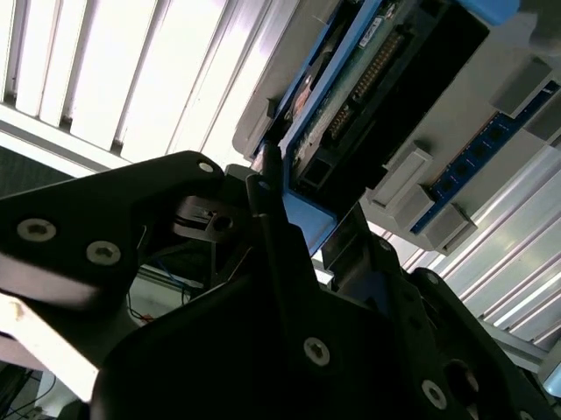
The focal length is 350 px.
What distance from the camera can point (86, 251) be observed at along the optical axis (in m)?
0.064

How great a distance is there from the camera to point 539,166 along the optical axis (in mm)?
277

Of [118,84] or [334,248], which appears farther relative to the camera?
[118,84]

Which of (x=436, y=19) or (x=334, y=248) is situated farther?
(x=334, y=248)

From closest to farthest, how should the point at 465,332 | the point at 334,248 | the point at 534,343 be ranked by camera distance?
the point at 465,332, the point at 334,248, the point at 534,343

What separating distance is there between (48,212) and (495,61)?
0.872 feet

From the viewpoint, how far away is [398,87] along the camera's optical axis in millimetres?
99

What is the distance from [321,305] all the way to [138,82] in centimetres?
23.4

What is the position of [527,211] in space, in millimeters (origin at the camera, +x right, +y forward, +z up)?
(216, 299, -3)

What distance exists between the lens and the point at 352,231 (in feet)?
0.409

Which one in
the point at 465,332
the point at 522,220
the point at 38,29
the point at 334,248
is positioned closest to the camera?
the point at 465,332

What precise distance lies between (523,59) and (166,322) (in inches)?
10.67

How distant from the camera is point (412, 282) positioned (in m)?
0.115

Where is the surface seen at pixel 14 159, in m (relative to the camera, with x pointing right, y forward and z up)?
(-0.232, 0.301, 0.042)

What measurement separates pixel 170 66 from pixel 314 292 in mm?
220

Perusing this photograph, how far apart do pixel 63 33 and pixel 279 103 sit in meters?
0.152

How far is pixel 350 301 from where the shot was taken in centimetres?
8.7

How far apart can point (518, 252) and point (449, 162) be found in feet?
0.439

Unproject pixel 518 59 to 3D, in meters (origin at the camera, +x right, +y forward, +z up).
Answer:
(0.157, 0.226, 0.098)

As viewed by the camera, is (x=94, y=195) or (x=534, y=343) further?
(x=534, y=343)

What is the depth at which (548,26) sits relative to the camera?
107mm

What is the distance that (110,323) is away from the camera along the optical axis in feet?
0.211

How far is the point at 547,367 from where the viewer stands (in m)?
0.373
